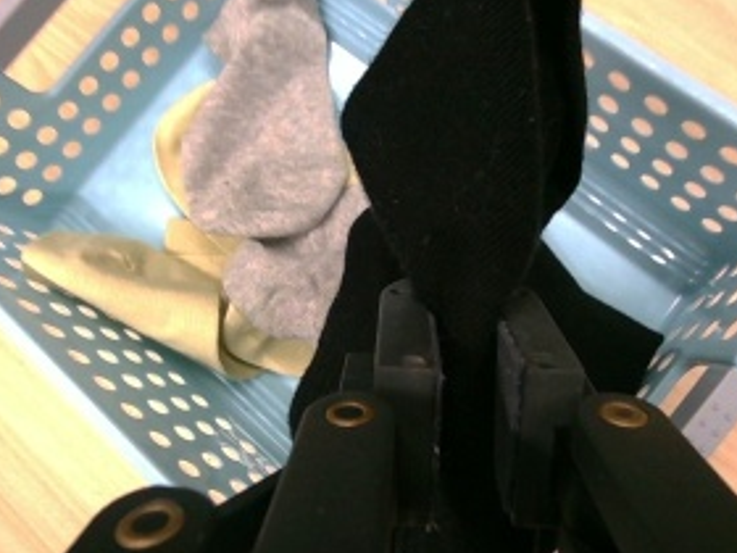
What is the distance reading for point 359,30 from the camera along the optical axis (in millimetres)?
289

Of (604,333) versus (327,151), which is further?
(327,151)

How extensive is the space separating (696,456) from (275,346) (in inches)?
8.40

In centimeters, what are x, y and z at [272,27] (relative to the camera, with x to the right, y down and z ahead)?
(-4.4, -11.7, 27.3)

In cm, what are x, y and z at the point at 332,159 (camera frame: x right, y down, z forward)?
(-1.6, -5.4, 26.9)

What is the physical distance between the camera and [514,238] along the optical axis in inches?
3.39

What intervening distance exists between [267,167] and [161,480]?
139 millimetres

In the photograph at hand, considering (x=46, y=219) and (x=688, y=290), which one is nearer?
(x=688, y=290)

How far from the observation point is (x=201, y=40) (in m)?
0.302

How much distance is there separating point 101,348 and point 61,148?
0.109 m

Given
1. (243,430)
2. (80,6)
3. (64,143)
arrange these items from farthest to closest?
(80,6), (64,143), (243,430)

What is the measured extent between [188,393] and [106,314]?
0.053 metres

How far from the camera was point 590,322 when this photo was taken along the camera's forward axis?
22.9 cm

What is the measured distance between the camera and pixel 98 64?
0.884 ft

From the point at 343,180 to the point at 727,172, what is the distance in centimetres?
15.5

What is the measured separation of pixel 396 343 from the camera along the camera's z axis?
85mm

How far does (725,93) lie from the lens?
9.92 inches

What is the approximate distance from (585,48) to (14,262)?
0.783ft

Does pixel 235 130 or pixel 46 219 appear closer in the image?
pixel 235 130

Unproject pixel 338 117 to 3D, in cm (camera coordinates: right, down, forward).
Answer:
(-1.4, -7.7, 28.0)

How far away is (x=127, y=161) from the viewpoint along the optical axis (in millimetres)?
303

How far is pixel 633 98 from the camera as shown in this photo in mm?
196

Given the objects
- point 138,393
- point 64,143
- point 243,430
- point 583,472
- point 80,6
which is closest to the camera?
point 583,472
